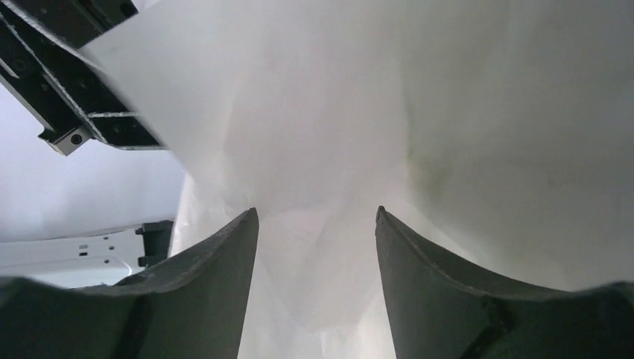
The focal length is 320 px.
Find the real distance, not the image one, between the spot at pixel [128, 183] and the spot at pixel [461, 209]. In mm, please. I'd say 743 millimeters.
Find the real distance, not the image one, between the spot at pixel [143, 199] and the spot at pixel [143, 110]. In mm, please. I'd say 685 millimeters.
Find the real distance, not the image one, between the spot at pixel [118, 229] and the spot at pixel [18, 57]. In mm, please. I'd say 737 millimeters.
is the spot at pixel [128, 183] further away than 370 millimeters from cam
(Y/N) Y.
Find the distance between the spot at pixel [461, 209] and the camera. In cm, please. Depth: 15.6 centimeters.
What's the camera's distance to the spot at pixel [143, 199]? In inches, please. Roughly 29.7 inches from the viewpoint.
